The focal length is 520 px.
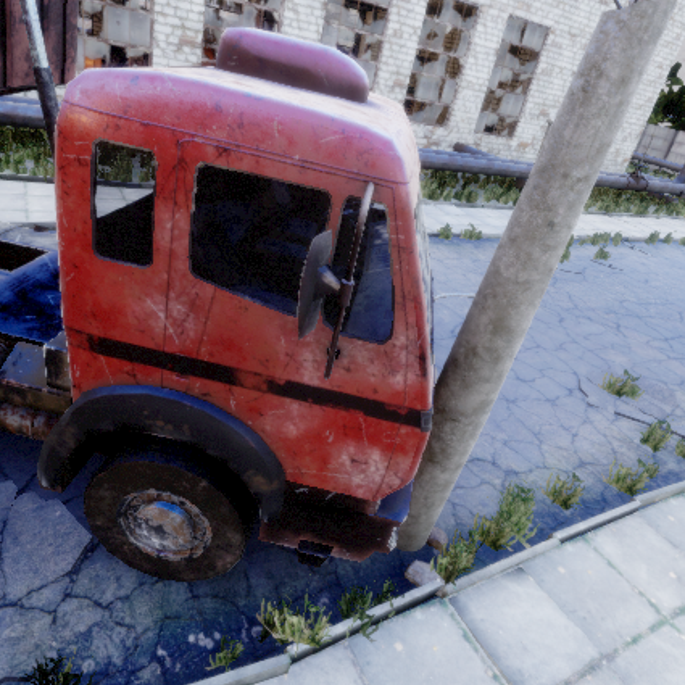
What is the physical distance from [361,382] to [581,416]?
19.5ft

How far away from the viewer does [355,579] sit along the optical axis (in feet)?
15.3

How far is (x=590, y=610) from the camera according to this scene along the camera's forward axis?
192 inches

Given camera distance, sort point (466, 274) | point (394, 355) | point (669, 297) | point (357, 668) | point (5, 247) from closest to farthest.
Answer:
point (394, 355)
point (357, 668)
point (5, 247)
point (466, 274)
point (669, 297)

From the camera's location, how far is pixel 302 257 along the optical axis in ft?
15.0

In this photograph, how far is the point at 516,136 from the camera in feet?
87.0

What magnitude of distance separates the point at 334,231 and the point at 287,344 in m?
0.72

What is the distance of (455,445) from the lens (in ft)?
14.6

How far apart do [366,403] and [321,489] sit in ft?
2.51

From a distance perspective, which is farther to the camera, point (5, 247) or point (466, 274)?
point (466, 274)

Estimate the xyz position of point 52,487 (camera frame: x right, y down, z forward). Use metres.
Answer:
(-2.05, 1.02, 3.67)

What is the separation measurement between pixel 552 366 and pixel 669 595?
4342mm

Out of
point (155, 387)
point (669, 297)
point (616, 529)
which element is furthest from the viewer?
point (669, 297)

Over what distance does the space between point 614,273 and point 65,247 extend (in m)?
15.4

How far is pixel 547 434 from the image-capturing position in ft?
23.6

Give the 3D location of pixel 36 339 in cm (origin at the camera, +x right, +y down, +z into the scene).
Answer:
(-244, -3, 410)

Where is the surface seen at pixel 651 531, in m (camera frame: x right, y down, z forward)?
(3.52, 2.14, 5.95)

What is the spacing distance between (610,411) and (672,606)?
3449 millimetres

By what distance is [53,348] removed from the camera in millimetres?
3387

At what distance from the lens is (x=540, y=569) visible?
5166mm

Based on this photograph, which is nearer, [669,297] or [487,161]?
[669,297]

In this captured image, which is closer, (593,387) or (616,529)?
(616,529)

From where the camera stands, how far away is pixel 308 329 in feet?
8.18
